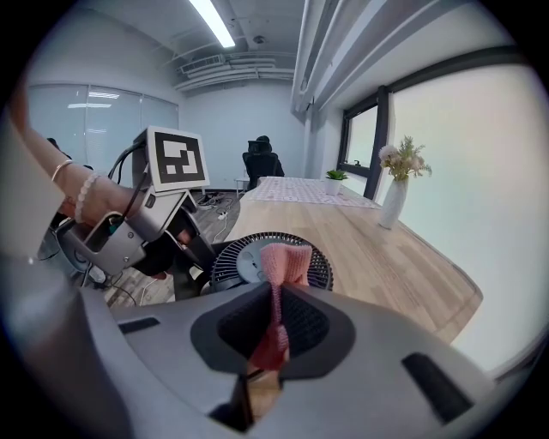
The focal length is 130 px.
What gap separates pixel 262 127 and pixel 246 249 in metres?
3.31

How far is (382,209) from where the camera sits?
41.3 centimetres

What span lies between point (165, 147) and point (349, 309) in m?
0.20

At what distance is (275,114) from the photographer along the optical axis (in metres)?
2.49

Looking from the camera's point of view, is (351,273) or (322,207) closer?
(351,273)

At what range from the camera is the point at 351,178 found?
5.498ft

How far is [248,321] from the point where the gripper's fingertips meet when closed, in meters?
0.04

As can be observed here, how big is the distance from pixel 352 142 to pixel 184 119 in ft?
13.15

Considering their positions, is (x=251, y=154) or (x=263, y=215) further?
(x=251, y=154)

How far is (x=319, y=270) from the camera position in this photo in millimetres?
142

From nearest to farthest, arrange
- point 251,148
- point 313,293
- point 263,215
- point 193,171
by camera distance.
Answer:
point 313,293, point 193,171, point 263,215, point 251,148

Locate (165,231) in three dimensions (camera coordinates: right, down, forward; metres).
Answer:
(-0.113, 0.012, 0.107)

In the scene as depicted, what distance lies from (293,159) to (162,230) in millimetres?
3192

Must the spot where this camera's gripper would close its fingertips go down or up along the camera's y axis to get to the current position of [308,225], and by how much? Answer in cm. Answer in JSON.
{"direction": "up", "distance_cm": 3.5}

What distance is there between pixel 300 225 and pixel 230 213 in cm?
213.0

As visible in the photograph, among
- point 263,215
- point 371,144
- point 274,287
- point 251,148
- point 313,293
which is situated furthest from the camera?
point 251,148

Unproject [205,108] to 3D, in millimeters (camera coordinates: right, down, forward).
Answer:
(-1806, -2808, 2416)

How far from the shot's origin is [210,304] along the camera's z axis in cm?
6.1

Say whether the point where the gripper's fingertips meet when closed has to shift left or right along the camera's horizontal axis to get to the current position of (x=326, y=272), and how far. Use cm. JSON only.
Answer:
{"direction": "right", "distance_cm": 6.4}

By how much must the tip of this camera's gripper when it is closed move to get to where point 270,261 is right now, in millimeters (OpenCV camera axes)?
(1, -16, 5)

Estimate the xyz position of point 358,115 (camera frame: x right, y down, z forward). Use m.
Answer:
(1.118, -1.427, 1.305)

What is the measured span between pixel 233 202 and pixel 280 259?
2.87 m

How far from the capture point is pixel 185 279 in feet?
0.46

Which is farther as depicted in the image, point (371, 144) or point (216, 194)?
point (216, 194)

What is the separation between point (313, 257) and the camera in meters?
0.16

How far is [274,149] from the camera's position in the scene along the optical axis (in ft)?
9.31

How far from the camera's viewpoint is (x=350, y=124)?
159.4 centimetres
